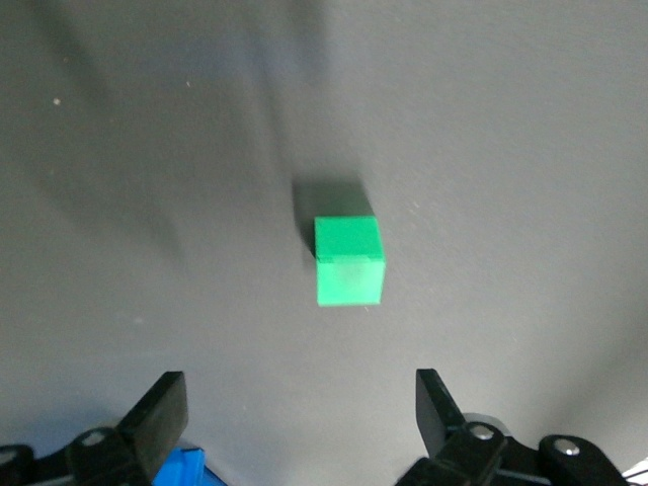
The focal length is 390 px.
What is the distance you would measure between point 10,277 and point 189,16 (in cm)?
19.9

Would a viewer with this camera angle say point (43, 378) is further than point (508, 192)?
Yes

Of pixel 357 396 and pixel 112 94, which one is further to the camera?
pixel 357 396

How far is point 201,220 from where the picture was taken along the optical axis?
0.216 m

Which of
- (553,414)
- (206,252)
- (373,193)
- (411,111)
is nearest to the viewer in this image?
(411,111)

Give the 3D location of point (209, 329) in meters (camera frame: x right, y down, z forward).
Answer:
(-0.086, 0.060, 0.286)

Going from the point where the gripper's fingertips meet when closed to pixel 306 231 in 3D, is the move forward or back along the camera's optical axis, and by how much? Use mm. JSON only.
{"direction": "forward", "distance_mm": 63}

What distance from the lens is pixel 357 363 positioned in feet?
1.093

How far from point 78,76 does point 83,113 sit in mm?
17

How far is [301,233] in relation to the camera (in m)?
0.228

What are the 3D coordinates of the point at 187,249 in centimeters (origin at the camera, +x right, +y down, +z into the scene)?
(-8.2, 0.1, 23.1)

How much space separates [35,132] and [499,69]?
207 mm

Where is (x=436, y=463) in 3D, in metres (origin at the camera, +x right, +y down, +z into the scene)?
(0.024, 0.048, 0.087)

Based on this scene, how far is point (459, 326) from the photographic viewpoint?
11.92 inches

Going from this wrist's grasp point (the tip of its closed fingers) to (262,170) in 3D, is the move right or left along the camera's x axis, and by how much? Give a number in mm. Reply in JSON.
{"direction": "left", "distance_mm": 22}

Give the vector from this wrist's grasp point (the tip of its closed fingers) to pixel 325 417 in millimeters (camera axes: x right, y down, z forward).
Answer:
(9, 114, 240)

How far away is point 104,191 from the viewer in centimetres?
19.9

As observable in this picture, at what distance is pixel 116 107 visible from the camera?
0.558ft

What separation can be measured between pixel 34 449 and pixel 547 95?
55.6cm

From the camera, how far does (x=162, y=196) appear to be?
204 mm

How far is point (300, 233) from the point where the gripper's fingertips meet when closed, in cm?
9.5

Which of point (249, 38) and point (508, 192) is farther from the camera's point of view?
point (508, 192)

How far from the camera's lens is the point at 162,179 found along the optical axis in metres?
0.197

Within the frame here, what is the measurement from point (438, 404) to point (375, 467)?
0.472m

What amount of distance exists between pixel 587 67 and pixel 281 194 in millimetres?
151

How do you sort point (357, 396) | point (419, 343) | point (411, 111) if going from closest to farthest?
point (411, 111), point (419, 343), point (357, 396)

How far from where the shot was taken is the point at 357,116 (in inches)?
7.09
